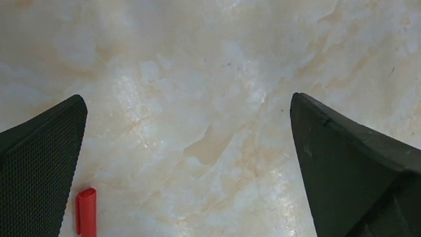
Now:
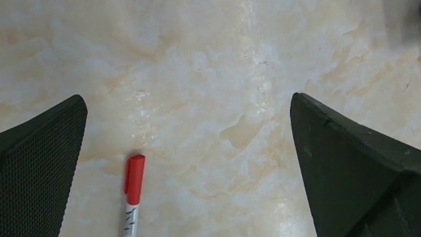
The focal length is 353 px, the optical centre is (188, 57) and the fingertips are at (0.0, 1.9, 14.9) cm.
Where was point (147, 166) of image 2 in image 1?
[100, 200]
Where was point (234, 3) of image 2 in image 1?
out of view
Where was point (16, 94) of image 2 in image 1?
out of view
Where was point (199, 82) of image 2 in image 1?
[152, 96]
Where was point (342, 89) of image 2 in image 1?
[321, 82]
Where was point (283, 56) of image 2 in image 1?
[250, 54]
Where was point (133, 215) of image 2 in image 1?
out of view
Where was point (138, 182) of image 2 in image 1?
[91, 219]
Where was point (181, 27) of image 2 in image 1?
[122, 34]
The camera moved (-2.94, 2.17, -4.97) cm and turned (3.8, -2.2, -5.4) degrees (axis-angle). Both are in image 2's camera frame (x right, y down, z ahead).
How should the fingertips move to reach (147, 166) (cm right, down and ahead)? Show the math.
In image 1: (100, 200)
Lens distortion: small
Without the rotation = (100, 200) rotated by (-3.8, 2.2, 5.4) degrees = (98, 218)
Shift in y = 218 - 166 = 52 px
Pixels from centre = 218 - 57 = 161 px
Depth = (focal length × move down - pixels from centre × move ahead) / shift = (353 × 2.17 - 161 × (-4.97)) / 52 = (766.01 - (-800.17)) / 52 = 1566.18 / 52 = 30.1 cm
Right of the camera = (x - centre x) × depth / focal length = (147 - 188) × 30.1 / 353 = -3.5 cm
Down from the camera = (y - centre y) × depth / focal length = (166 - 57) × 30.1 / 353 = 9.3 cm
Offset = (right, down, depth) - fingertips = (-3.5, 9.3, 30.1) - (0.0, 1.9, 14.9) = (-3.5, 7.4, 15.2) cm
If I closed now, would that point be between the fingertips? no
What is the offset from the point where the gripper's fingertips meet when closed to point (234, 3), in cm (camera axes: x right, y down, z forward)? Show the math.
In image 1: out of view, so can't triangulate
Depth by eye ≈ 29.9 cm
Right of the camera = (x - centre x) × depth / focal length = (234 - 188) × 29.9 / 353 = 3.9 cm
Down from the camera = (y - centre y) × depth / focal length = (3 - 57) × 29.9 / 353 = -4.6 cm
Offset = (right, down, depth) - fingertips = (3.9, -4.6, 29.9) - (0.0, 1.9, 14.9) = (3.9, -6.5, 15.0) cm
If I closed now, would that point be between the fingertips? no
